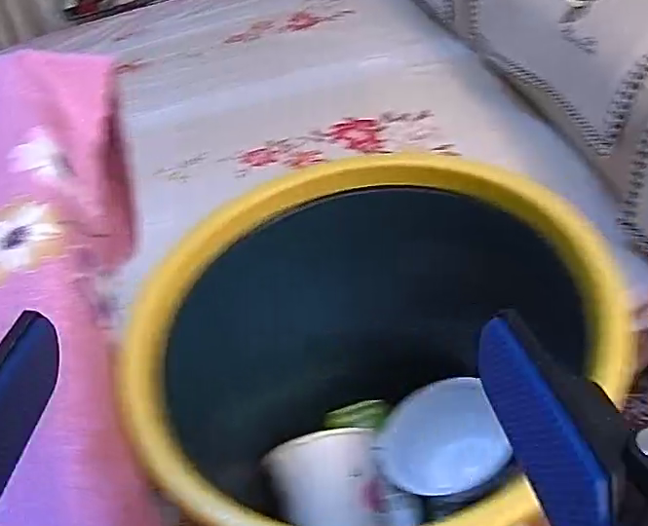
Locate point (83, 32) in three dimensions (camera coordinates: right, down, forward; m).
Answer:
(-0.943, -0.886, 2.090)

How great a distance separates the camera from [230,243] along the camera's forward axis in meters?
0.33

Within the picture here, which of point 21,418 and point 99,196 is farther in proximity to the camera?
point 99,196

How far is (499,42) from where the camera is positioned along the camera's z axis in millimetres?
1151

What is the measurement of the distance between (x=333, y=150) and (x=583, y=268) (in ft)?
3.15

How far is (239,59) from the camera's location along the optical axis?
159.5 cm

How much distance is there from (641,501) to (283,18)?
6.206 feet

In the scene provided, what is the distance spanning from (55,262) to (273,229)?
128 mm

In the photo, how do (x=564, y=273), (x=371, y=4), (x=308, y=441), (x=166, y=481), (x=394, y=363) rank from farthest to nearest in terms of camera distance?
(x=371, y=4)
(x=394, y=363)
(x=308, y=441)
(x=564, y=273)
(x=166, y=481)

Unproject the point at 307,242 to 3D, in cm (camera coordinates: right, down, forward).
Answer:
(-1.0, -1.2, 35.4)

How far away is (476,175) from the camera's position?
31.9 cm

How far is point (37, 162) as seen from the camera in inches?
12.57

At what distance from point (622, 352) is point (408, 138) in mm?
1005

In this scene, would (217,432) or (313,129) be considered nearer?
(217,432)

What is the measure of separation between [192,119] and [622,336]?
129.9 cm

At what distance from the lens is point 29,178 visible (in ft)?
1.01

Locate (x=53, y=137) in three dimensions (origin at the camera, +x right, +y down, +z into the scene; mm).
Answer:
(-171, -75, 345)

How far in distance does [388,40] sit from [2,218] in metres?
1.42

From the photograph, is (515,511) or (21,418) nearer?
(21,418)

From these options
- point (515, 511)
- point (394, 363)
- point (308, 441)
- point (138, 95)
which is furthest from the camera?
point (138, 95)

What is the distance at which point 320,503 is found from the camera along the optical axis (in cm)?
35.8

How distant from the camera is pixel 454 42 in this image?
4.793ft

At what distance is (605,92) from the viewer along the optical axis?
0.83 metres
